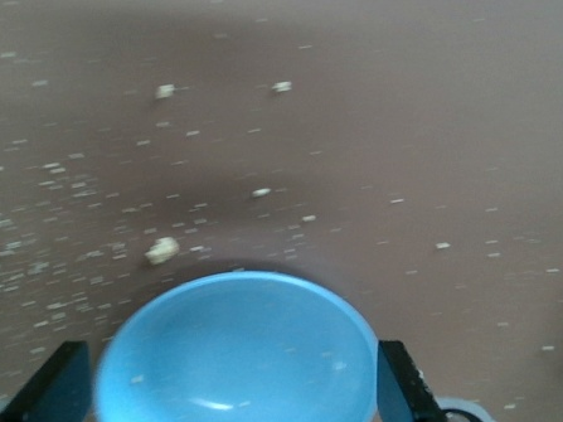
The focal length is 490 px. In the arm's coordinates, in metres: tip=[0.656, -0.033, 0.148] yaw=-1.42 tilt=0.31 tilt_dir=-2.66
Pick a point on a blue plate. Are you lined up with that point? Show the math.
Blue plate: pixel (243, 368)
Going straight down, the gripper lands at: (222, 174)
Gap right in the picture ≈ 0.008 m
Gap up in the picture ≈ -0.150 m
Picture right, in the arm's axes = (cos(yaw), sin(yaw)) = (cos(-1.42), sin(-1.42)) = (0.150, -0.989)
Picture up, in the arm's axes = (-sin(yaw), cos(yaw)) = (0.989, 0.150)
Move = gap right × picture right + gap up × picture up = 0.008 × (0.150, -0.989) + (-0.150) × (0.989, 0.150) = (-0.147, -0.030) m
Goal = tip + move = (0.656, -0.033) + (-0.147, -0.030) = (0.509, -0.063) m
Distance to move = √((-0.147)² + (-0.030)²) = 0.150 m
Lined up (within 0.02 m)? 0.150 ≥ 0.02, so no
